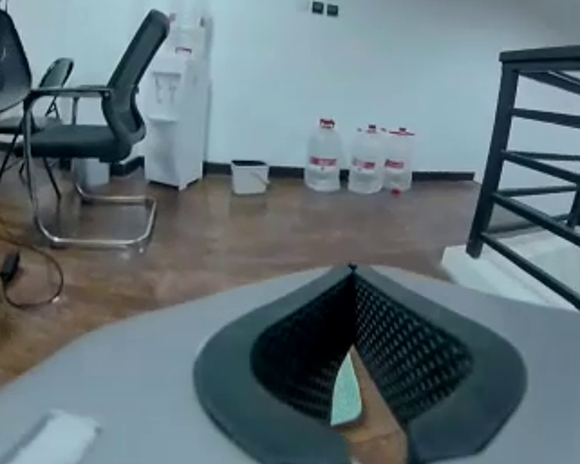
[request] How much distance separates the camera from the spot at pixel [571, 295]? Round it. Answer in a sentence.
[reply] The range from the camera to the spot at pixel [571, 295] is 0.6 metres.
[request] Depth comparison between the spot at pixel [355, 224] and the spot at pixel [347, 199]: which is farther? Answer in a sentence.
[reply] Of the two, the spot at pixel [355, 224] and the spot at pixel [347, 199], the farther is the spot at pixel [347, 199].
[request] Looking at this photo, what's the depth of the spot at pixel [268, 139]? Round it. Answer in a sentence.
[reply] The scene depth at the spot at pixel [268, 139] is 2.0 metres.
